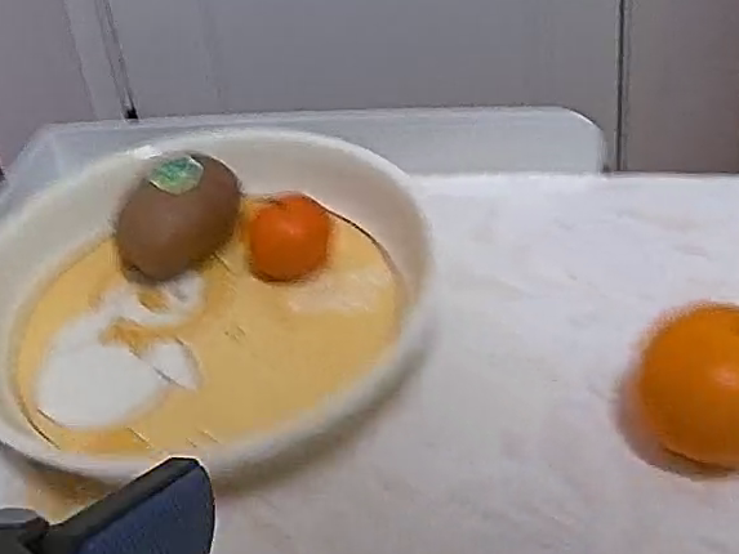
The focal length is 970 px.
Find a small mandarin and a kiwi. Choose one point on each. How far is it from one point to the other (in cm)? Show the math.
Small mandarin: pixel (286, 236), depth ≈ 38.4 cm
Kiwi: pixel (177, 217), depth ≈ 38.6 cm
Gap in the image plane ≈ 4.9 cm
Depth gap = 38.6 − 38.4 = 0.2 cm
Distance = √(gap in the image plane² + depth gap²) = √(4.9² + 0.2²) = 4.9 cm
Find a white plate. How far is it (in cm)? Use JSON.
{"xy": [13, 259], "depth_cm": 37.9}
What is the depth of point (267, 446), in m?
0.293
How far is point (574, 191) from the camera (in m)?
0.447
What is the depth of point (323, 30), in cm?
136.6
